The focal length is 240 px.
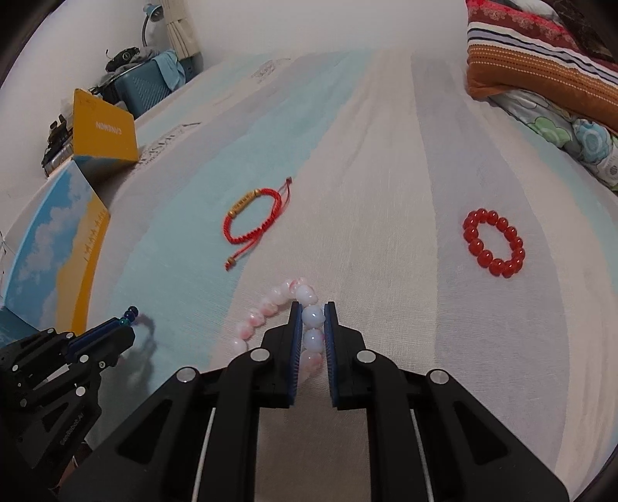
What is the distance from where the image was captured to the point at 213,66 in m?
0.843

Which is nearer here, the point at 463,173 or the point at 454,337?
the point at 454,337

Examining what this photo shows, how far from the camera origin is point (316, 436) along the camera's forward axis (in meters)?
0.112

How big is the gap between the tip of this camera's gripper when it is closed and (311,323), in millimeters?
12

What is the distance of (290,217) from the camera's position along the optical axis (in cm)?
21.7

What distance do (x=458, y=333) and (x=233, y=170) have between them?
0.989ft

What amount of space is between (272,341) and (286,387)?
0.080ft

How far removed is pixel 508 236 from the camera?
0.179 meters

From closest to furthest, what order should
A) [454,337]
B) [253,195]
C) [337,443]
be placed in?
[337,443] < [454,337] < [253,195]

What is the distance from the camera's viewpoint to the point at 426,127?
0.338 metres

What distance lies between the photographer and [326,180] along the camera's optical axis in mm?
248

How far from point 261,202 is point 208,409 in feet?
0.658

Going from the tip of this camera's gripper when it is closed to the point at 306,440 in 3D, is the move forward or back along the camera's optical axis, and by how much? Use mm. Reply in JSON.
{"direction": "back", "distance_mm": 18}

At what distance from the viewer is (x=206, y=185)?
0.885 feet

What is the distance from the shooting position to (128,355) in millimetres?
147

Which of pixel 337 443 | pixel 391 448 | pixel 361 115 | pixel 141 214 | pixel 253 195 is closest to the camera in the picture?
pixel 391 448

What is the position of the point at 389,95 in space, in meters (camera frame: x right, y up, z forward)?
(0.174, 0.369, 0.454)

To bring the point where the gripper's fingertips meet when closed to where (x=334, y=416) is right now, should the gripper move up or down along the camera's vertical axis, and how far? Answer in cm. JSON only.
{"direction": "down", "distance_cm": 6.3}

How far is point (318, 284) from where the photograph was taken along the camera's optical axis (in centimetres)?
17.3

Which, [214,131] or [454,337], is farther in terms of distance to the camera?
[214,131]

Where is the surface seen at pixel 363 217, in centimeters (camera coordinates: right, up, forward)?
(4.3, 3.1, 20.9)

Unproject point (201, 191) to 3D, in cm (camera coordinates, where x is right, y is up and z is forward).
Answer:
(-14.1, 7.4, 26.3)

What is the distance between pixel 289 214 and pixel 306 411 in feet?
0.544

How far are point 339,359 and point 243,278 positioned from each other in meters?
0.122

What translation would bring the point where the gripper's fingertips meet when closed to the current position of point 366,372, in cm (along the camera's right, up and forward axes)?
(1.6, -0.4, -5.8)

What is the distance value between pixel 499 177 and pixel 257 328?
0.342m

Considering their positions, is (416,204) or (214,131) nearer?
(416,204)
